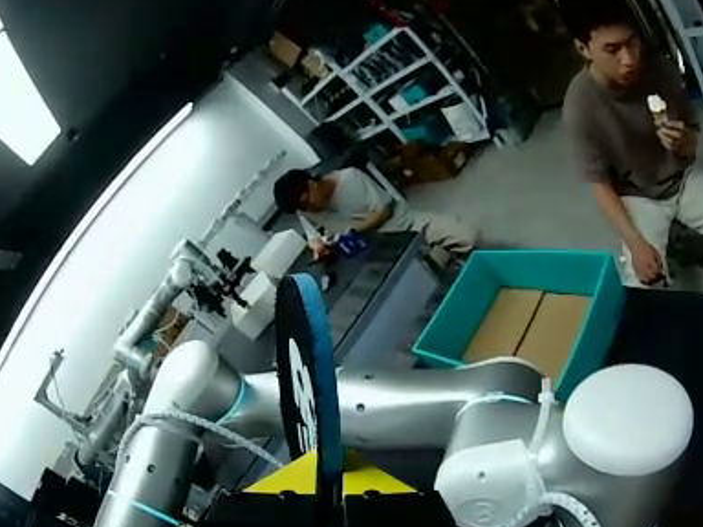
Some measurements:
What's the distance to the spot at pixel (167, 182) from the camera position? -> 419.1cm
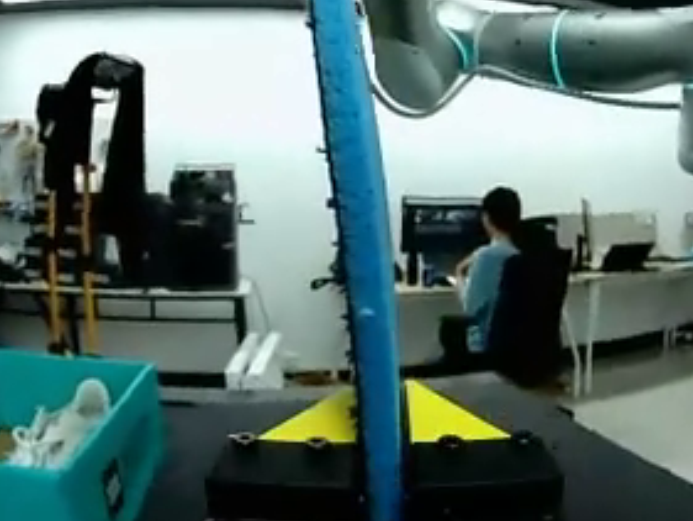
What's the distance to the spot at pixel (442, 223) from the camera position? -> 322.4cm
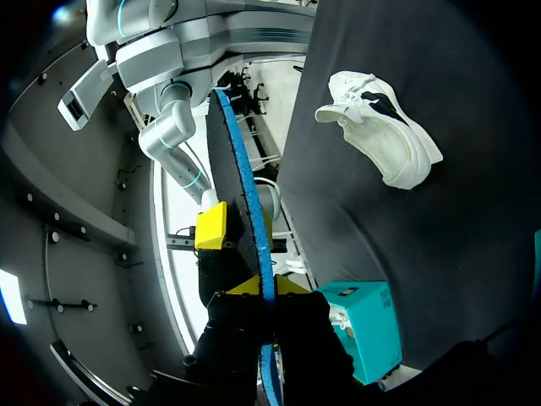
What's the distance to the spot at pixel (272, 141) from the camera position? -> 330.0cm
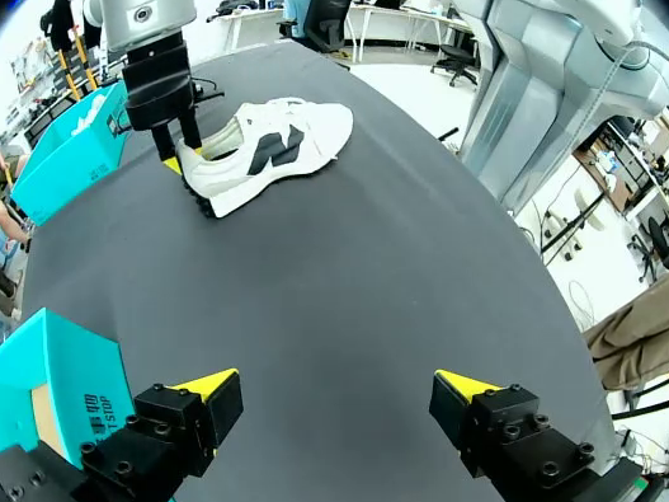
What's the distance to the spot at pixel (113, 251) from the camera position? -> 33.2cm
